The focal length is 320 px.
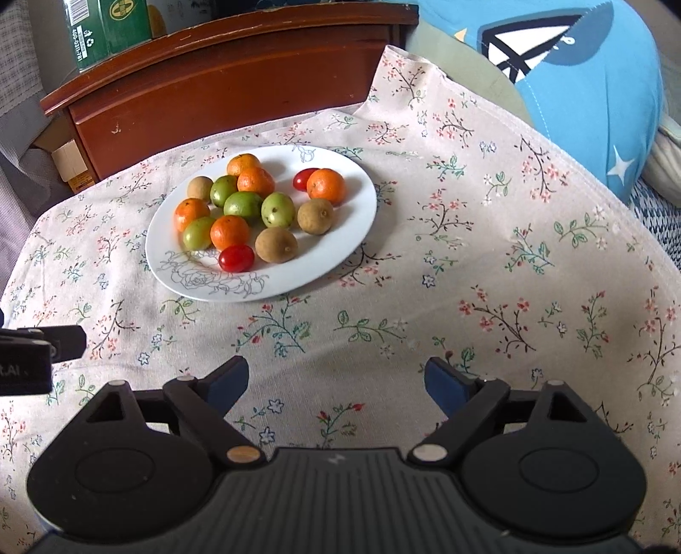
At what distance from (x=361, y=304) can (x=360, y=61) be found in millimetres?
322

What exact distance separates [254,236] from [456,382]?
192 mm

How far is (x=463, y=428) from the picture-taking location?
0.063 meters

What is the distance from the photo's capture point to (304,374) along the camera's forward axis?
0.584 feet

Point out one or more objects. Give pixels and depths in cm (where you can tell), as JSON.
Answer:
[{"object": "blue printed cushion", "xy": [596, 85]}, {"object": "round white plate", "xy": [341, 256], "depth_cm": 21.5}, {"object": "counter", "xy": [490, 277], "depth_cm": 21.2}, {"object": "dark brown wooden cabinet", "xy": [221, 85], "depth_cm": 31.2}]

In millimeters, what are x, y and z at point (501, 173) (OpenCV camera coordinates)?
(144, -99, 236)

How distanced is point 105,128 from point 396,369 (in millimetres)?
438

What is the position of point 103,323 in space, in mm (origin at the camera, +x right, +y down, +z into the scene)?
(-190, 29, 206)

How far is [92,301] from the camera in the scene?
22.2cm

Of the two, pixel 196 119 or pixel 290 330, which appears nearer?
pixel 290 330

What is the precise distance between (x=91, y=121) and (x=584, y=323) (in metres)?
0.564

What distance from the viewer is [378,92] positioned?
1.124ft

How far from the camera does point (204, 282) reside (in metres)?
0.211

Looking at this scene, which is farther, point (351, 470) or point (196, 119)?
point (196, 119)

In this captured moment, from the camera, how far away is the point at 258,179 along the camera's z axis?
253 mm

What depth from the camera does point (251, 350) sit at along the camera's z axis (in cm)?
19.0

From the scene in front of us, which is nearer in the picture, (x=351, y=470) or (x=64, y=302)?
(x=351, y=470)

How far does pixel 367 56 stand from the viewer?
0.324 metres
